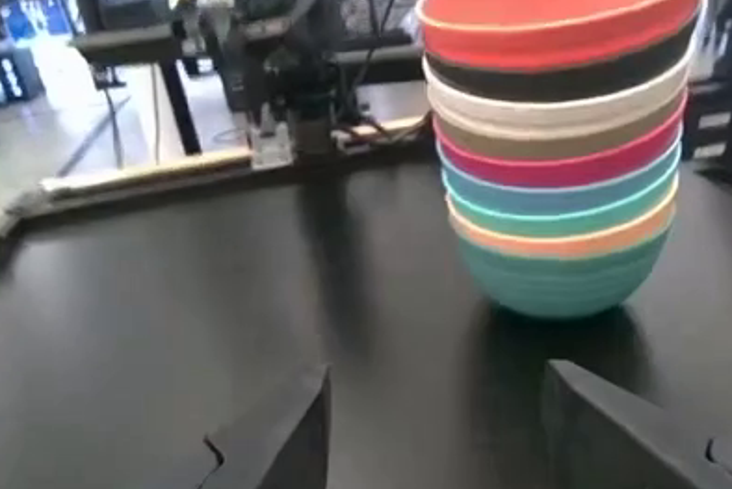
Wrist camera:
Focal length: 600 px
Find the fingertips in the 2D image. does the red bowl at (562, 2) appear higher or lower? higher
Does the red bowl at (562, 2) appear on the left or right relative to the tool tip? right
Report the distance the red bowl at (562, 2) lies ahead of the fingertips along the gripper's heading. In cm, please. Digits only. 32.2
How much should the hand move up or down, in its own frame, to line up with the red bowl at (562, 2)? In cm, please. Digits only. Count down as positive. -9.7
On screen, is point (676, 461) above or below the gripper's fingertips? below
